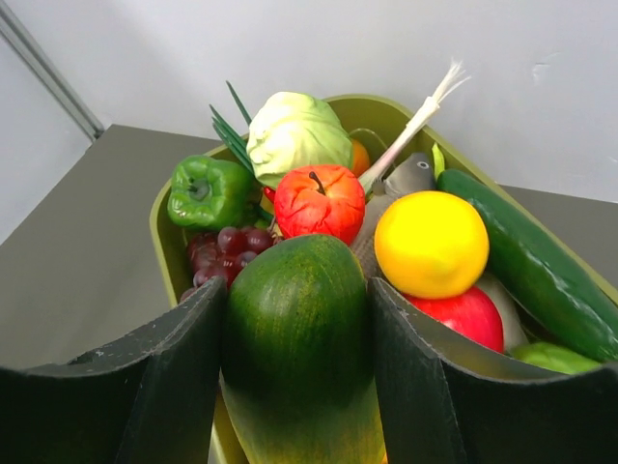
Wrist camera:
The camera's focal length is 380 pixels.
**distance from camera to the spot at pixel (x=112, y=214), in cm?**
61.0

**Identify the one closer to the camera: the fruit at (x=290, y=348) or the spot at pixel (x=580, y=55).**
fruit at (x=290, y=348)

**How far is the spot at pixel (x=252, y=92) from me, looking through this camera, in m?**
0.547

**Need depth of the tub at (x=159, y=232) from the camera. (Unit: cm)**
34.9

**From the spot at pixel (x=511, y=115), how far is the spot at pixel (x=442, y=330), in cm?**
41.6

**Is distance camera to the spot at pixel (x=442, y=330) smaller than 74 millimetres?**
No

